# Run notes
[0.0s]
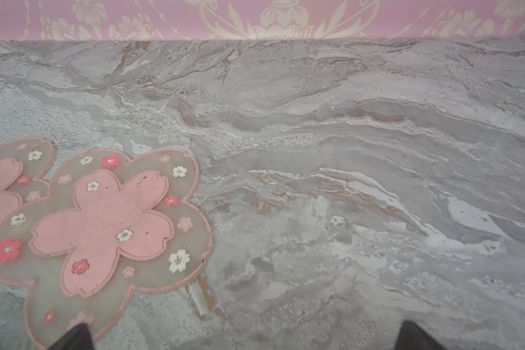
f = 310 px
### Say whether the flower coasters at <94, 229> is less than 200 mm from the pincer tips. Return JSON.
{"answer": true}

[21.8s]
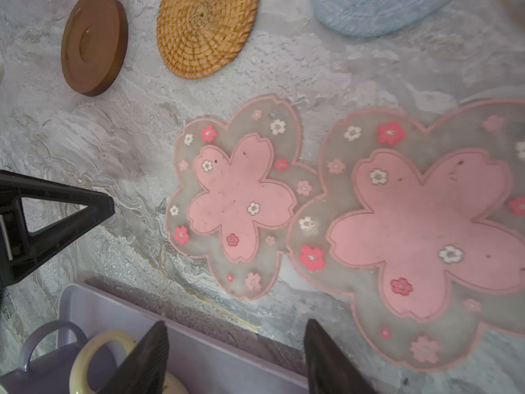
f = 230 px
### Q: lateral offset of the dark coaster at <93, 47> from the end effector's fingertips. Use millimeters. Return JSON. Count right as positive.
{"right_mm": -161}

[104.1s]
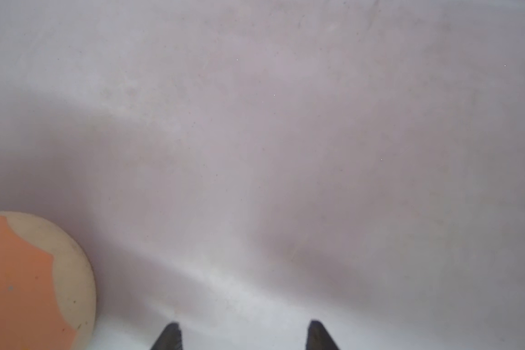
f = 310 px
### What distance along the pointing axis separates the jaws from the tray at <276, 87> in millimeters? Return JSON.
{"answer_mm": 73}

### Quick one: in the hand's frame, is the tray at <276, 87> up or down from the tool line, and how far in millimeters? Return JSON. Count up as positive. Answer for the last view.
{"up_mm": 54}

